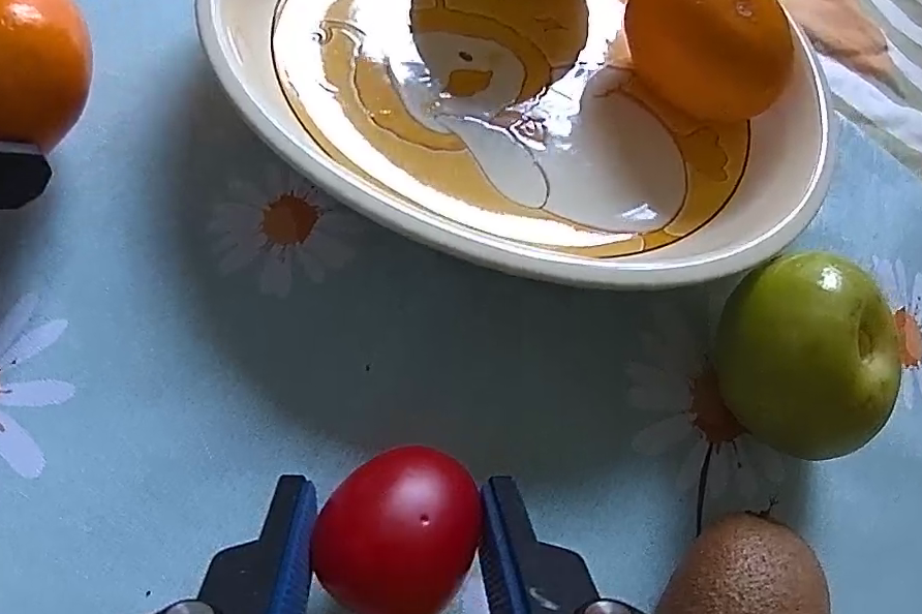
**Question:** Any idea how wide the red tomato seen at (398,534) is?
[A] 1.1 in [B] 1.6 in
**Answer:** A

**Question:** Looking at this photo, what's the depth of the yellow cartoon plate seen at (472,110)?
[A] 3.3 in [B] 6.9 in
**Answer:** B

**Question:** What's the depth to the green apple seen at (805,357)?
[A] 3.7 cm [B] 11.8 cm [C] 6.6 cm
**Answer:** B

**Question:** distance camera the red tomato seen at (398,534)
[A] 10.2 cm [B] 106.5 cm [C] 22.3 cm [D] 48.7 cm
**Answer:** A

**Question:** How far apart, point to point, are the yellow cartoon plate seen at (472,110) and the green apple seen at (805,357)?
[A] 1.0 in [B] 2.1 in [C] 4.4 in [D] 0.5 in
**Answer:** C

